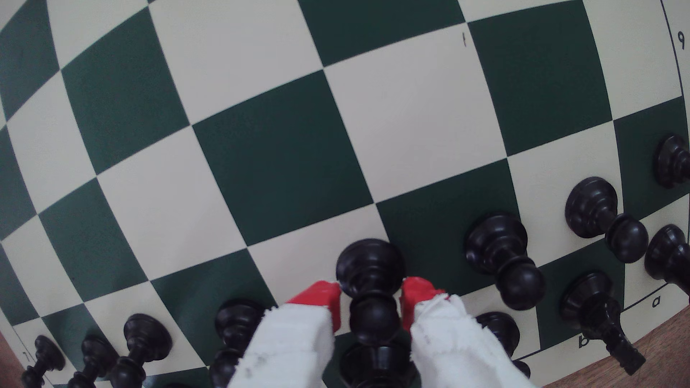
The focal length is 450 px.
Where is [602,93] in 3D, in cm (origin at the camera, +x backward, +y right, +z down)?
(-10.6, 6.9, -3.2)

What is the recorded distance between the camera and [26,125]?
0.102 metres

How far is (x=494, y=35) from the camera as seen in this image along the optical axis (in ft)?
0.329

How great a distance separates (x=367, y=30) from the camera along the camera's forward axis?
10.0cm

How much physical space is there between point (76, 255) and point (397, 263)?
0.106 metres

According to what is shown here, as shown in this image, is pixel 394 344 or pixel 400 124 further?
pixel 394 344

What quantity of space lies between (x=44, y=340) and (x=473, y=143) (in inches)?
7.31

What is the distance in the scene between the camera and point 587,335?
0.118m

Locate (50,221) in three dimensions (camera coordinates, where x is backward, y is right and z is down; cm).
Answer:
(-11.5, -10.7, 0.6)

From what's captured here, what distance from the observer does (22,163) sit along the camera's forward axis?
107mm

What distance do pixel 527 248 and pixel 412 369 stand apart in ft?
0.173

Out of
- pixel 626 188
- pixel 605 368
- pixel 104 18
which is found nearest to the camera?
pixel 104 18

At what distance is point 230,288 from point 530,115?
9.8 cm

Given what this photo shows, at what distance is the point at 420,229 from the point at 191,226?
6.3cm

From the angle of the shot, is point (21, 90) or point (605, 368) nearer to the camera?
point (21, 90)

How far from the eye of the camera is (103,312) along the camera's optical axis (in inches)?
5.02

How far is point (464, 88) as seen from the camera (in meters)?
0.106

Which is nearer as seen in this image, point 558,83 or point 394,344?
point 558,83

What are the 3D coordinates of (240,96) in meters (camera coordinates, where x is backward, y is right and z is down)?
(-0.104, -0.030, -0.027)

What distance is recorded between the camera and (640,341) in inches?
5.69

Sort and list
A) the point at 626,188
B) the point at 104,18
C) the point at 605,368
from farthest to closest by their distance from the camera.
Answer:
the point at 605,368 > the point at 626,188 > the point at 104,18

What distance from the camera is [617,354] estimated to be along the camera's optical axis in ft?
0.319

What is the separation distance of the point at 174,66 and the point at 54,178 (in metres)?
0.059
